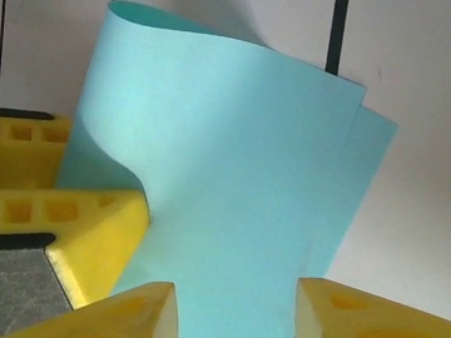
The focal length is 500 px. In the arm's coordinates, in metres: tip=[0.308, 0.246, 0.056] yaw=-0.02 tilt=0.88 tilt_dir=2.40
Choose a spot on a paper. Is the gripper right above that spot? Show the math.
Paper: pixel (253, 149)
Where the gripper would land: (351, 265)
Error right in the image ≈ -0.029 m
Error up in the image ≈ 0.029 m
Image right, in the arm's axes = (cos(yaw), sin(yaw)) = (cos(-0.02), sin(-0.02)) = (1.000, -0.020)
Image up, in the arm's axes = (-sin(yaw), cos(yaw)) = (0.020, 1.000)
Move = error right × image right + error up × image up = -0.029 × (1.000, -0.020) + 0.029 × (0.020, 1.000) = (-0.028, 0.030) m
Target = tip + move = (0.308, 0.246) + (-0.028, 0.030) = (0.280, 0.276) m
Distance to move = √((-0.028)² + 0.030²) = 0.041 m
Lined up (within 0.02 m)? 0.041 ≥ 0.02, so no
